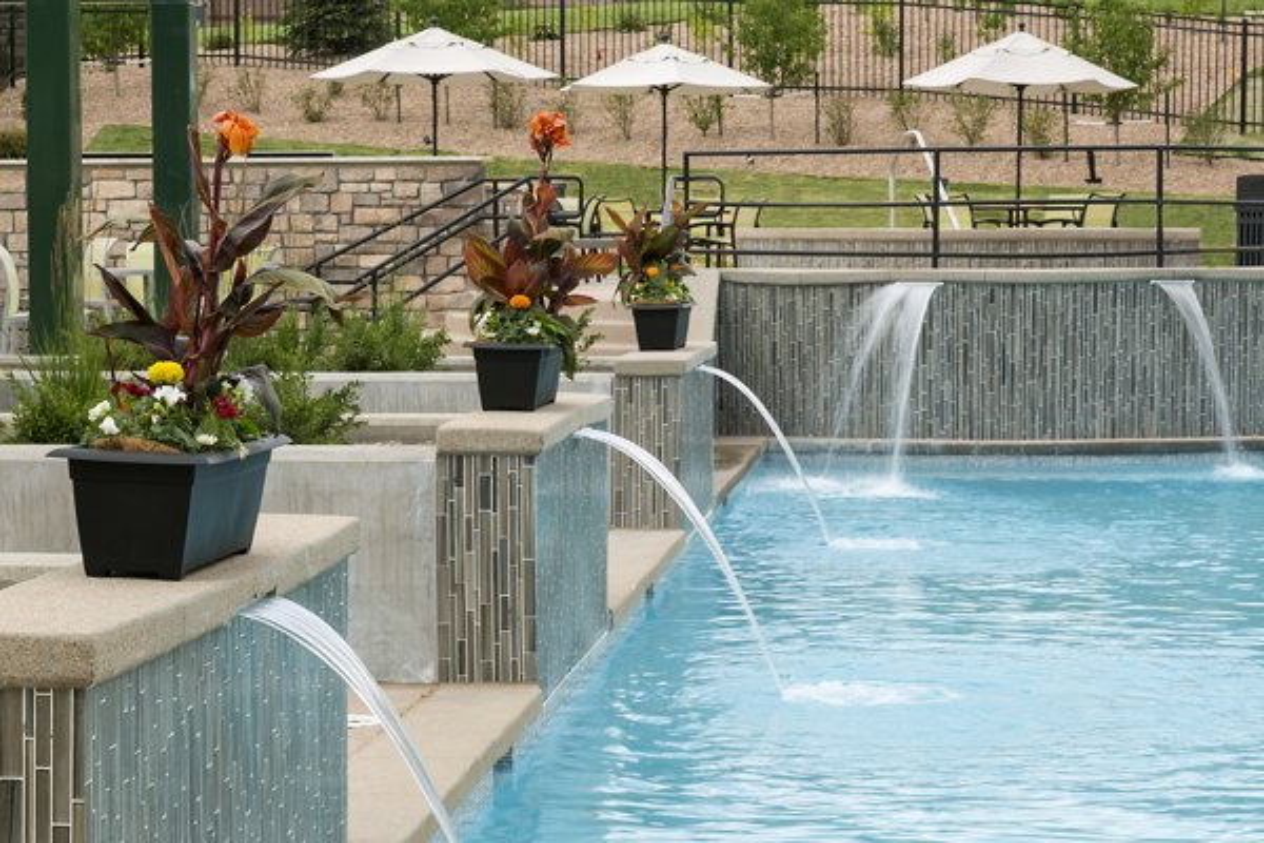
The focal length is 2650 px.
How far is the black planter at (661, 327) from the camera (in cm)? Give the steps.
Edge pixels: (630, 308), (692, 308)
True size: about 34.6 cm
Size in pixels = 692 - 630 = 62 px
Depth = focal length * true size / size in pixels = 2650 * 34.6 / 62 = 1478.9 cm
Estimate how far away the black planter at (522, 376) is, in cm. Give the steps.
Edge pixels: (475, 370), (562, 370)
True size: about 33.1 cm
Size in pixels = 562 - 475 = 87 px
Depth = focal length * true size / size in pixels = 2650 * 33.1 / 87 = 1008.2 cm
